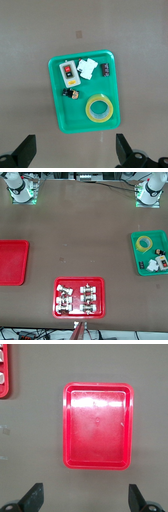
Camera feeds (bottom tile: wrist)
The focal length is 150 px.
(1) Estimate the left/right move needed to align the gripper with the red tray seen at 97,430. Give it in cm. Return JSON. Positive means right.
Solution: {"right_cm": 1.5}
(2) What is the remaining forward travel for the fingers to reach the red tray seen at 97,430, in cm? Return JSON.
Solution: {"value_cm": 42.5}
